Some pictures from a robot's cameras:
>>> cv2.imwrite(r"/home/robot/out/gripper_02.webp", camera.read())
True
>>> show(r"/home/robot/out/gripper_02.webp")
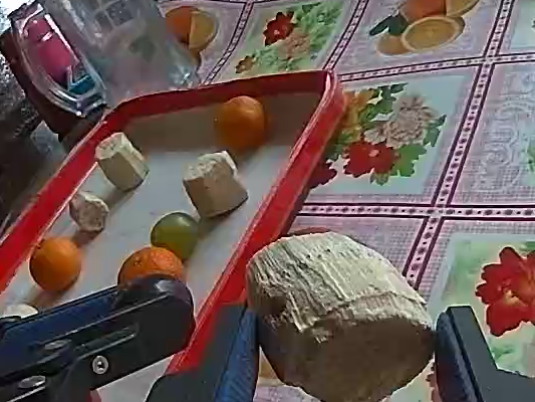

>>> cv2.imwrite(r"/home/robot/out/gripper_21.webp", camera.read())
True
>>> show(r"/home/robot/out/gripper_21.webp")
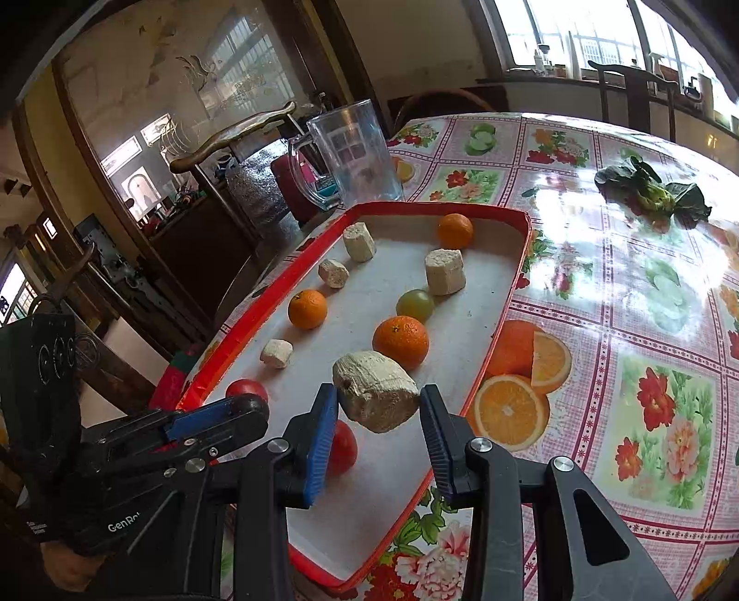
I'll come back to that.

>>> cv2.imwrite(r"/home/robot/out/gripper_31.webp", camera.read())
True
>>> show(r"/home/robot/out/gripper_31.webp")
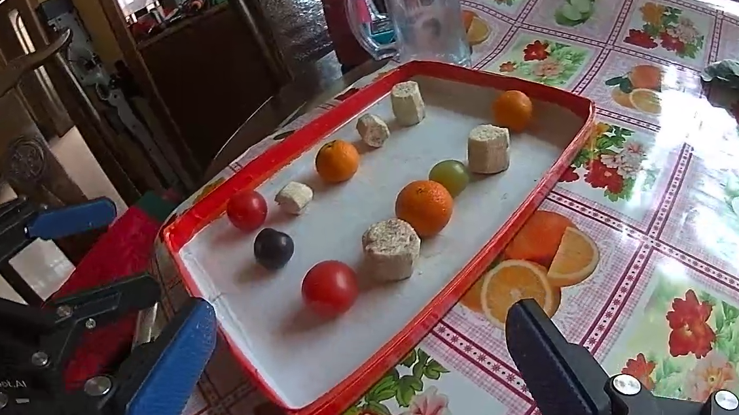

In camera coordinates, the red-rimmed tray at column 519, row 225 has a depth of 22.2 cm.
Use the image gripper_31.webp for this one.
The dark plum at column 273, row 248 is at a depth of 25.8 cm.
